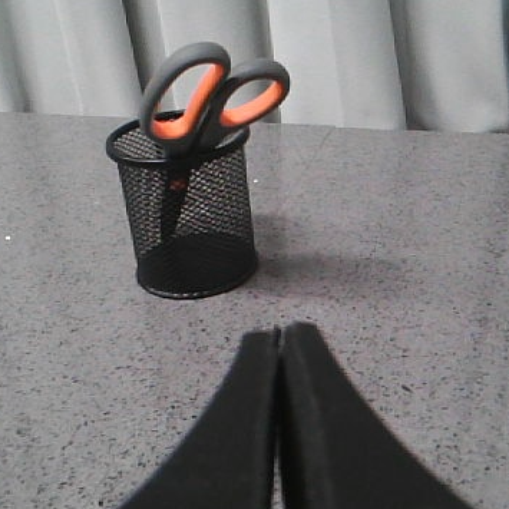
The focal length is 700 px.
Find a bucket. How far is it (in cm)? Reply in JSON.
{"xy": [184, 218], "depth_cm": 42.1}
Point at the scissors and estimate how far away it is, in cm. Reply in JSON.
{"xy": [210, 103], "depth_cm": 36.3}
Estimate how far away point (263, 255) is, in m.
0.482
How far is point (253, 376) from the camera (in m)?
0.094
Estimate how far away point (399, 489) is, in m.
0.069
